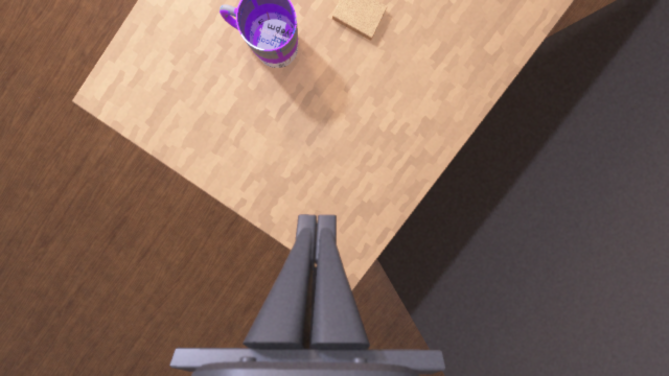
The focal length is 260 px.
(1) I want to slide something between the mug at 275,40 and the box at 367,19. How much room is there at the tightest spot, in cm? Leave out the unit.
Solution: 5.6
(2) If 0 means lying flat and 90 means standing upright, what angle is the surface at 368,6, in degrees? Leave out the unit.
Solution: 0
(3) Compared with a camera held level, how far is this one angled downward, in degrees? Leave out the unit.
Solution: 83
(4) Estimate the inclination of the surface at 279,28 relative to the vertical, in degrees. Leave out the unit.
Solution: 90
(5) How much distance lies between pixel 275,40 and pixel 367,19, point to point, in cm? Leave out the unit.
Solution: 13.4
